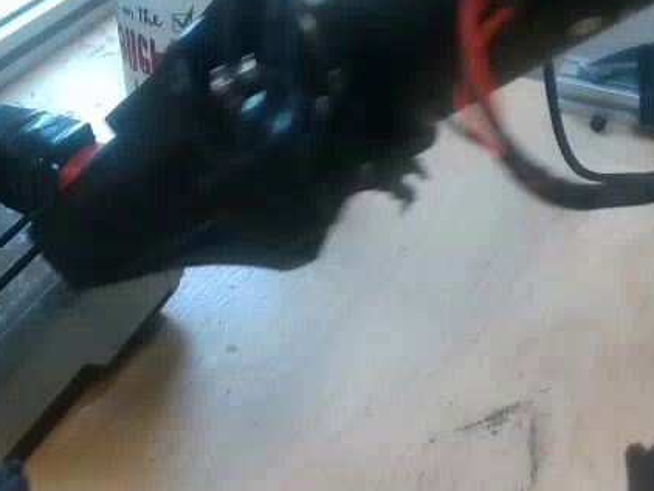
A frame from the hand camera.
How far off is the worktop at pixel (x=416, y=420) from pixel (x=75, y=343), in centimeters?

They're about 14.5 cm apart.

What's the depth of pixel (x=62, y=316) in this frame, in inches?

About 14.4 in from the camera.

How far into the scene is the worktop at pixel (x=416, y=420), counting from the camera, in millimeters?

The camera is 397 mm from the worktop at pixel (x=416, y=420).

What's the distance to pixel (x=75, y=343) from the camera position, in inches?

Close to 14.6 in.

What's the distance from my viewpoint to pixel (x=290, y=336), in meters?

Approximately 0.435 m.

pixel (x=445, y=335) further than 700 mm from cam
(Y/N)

N

